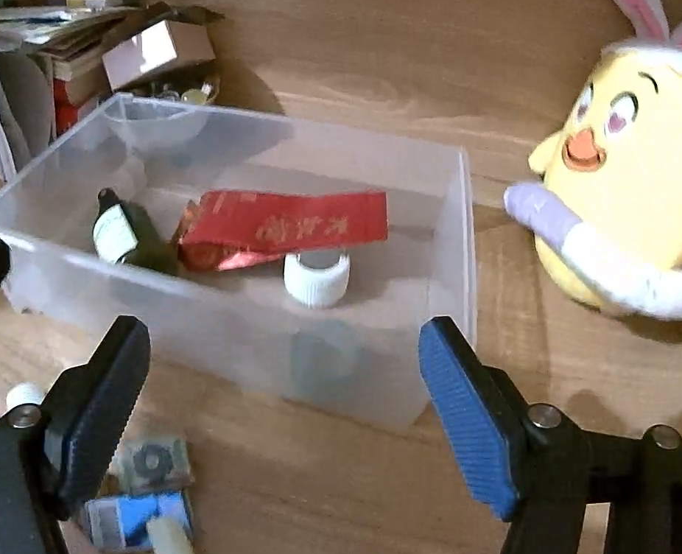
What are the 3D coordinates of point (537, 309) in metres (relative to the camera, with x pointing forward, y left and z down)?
(0.289, -0.133, 0.025)

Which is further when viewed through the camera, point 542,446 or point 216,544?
point 216,544

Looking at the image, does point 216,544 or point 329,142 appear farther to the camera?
point 329,142

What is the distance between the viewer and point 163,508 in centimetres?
17.4

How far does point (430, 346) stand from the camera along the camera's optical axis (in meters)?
0.116

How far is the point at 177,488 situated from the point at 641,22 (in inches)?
15.35

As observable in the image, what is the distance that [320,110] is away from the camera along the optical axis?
1.259 ft

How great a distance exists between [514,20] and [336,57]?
15.2cm

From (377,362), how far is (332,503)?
73 mm

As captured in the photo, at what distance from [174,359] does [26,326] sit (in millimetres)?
104

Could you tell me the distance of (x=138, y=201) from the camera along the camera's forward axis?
0.325 m

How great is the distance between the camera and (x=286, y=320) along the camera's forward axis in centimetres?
17.6

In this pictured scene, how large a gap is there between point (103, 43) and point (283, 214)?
202 millimetres

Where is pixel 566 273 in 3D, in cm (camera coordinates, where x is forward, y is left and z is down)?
(25.8, -14.0, 0.2)

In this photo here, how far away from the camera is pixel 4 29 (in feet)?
0.829

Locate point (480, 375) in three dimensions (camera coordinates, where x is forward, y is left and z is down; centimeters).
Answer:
(9.3, -3.0, 2.1)

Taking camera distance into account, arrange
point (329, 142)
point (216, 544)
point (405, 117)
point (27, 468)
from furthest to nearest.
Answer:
point (405, 117)
point (329, 142)
point (216, 544)
point (27, 468)

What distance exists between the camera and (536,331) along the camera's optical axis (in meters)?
0.275

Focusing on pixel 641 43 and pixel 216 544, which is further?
pixel 641 43

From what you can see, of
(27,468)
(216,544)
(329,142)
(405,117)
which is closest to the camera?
(27,468)

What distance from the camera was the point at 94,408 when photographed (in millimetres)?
75

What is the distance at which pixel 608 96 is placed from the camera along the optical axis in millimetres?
224

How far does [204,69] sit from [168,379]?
279mm
